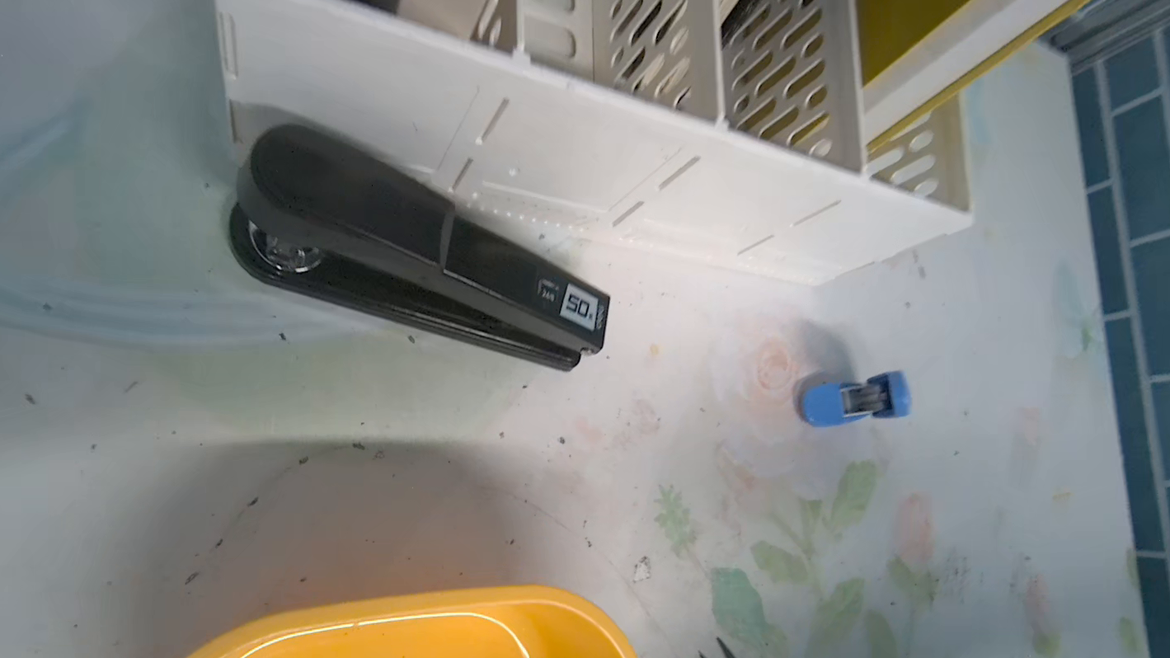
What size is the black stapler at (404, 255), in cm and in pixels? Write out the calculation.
Physical size ≈ 14.5 cm
Edge pixels: (237, 183), (603, 341)
Size in pixels = √((603 − 237)² + (341 − 183)²) = 399 px
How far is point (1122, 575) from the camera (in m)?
0.503
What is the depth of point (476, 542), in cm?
24.3
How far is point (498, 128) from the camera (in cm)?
19.6
